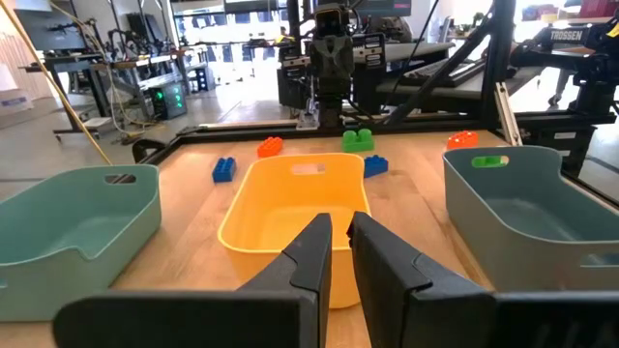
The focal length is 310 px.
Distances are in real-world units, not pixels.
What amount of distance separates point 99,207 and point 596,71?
0.997 m

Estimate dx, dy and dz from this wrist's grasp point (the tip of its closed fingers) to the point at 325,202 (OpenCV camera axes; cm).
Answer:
(0.8, 1.6, 32.5)

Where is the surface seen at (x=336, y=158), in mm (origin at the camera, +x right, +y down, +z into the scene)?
(32, -25, 416)

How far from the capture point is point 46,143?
12.440ft

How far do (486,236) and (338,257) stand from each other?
0.493 ft

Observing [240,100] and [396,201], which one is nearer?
[396,201]

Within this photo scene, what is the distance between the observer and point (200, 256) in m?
0.363

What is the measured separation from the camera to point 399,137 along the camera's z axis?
708 mm

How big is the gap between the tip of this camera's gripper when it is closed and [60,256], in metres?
0.266

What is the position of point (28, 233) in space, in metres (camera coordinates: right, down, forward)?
(-0.330, 0.066, 0.360)

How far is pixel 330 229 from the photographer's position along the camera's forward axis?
0.306 feet

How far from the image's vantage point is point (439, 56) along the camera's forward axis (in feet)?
3.852

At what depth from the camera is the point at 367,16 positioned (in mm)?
1247

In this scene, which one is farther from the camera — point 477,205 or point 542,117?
point 542,117

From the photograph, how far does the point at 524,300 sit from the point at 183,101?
17.868 ft

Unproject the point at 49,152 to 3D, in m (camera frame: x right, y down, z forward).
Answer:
(-2.953, -0.280, 3.486)

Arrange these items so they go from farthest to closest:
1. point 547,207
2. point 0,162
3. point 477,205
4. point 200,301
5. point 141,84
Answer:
1. point 141,84
2. point 0,162
3. point 547,207
4. point 477,205
5. point 200,301

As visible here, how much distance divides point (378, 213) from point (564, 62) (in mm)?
668

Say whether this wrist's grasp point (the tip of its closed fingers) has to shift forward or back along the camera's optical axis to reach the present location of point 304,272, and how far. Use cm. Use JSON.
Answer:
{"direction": "back", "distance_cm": 4.3}

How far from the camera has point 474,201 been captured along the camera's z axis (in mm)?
305

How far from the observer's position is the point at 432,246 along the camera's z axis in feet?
1.160

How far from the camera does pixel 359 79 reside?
963mm

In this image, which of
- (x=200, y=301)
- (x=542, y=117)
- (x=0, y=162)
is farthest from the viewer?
(x=0, y=162)

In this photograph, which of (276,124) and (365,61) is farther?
(276,124)

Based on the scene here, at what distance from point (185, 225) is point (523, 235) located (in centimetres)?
38.7

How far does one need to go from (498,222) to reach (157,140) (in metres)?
0.655

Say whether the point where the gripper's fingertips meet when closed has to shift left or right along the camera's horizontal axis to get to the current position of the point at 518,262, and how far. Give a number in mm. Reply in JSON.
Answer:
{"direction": "right", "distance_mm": 165}
